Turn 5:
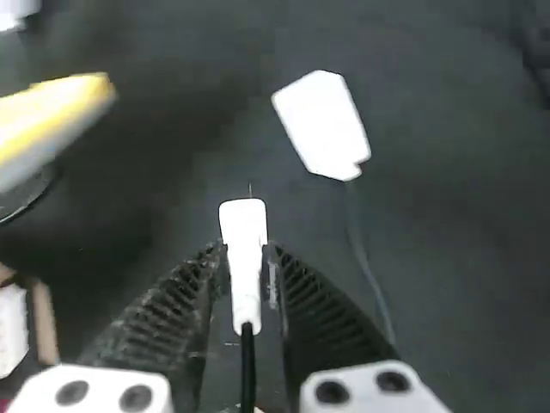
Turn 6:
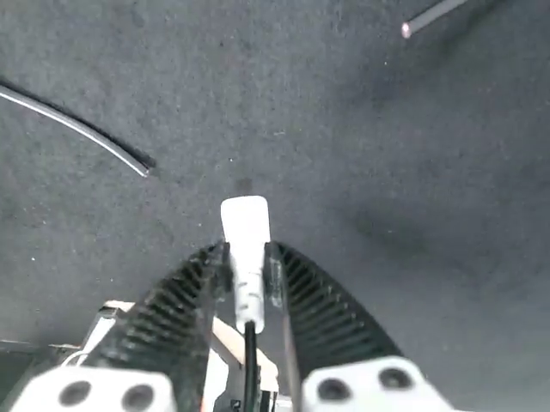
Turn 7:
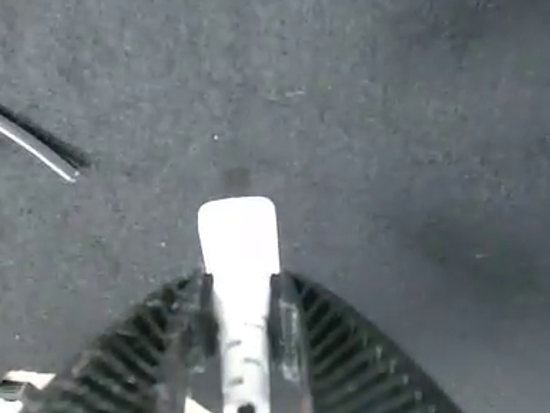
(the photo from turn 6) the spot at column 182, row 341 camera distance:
3.5 inches.
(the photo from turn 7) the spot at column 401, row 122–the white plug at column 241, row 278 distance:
3.0 inches.
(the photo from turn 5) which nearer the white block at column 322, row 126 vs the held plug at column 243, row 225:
The held plug.
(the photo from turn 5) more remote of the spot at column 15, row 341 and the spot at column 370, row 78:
The spot at column 15, row 341.
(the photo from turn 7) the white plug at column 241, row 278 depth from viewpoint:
5.2 inches.
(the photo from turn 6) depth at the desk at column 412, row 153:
7.1 inches.
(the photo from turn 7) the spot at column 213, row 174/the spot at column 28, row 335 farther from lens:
The spot at column 28, row 335.
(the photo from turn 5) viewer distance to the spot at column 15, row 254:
10.0 inches.
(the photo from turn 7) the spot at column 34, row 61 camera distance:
7.3 inches.
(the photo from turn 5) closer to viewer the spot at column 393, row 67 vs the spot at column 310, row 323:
The spot at column 310, row 323.
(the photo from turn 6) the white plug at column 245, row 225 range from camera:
5.2 inches.
